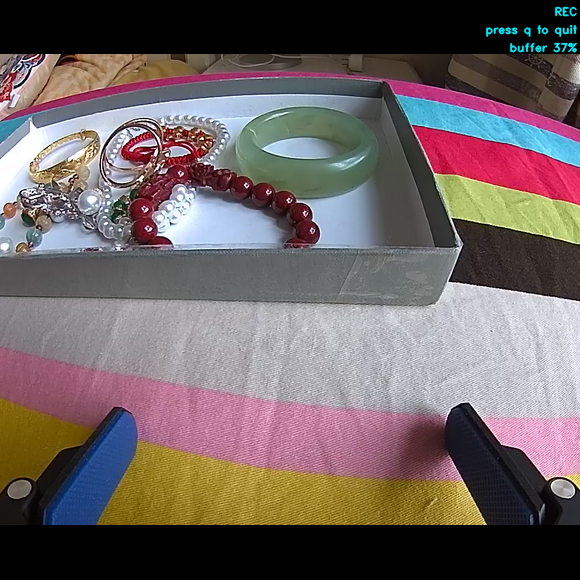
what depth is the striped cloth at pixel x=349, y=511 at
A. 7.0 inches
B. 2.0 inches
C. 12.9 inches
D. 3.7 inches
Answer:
D.
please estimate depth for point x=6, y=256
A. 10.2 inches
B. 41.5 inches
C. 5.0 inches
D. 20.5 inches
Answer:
C.
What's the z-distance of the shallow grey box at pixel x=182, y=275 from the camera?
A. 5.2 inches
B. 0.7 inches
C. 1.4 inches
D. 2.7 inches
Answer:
A.
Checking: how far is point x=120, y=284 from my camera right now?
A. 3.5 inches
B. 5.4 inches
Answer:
B.
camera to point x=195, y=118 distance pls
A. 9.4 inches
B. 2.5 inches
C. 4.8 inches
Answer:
A.
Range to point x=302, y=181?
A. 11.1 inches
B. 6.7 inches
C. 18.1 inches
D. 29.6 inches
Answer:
B.
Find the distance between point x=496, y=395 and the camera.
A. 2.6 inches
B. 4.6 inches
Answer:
B.
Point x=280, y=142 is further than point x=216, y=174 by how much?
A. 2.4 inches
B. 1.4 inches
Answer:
B.
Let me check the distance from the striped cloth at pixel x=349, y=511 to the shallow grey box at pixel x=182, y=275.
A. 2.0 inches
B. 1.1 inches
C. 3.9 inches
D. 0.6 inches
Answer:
C.
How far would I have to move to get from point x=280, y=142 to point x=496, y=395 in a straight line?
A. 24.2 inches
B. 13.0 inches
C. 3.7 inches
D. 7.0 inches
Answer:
D.
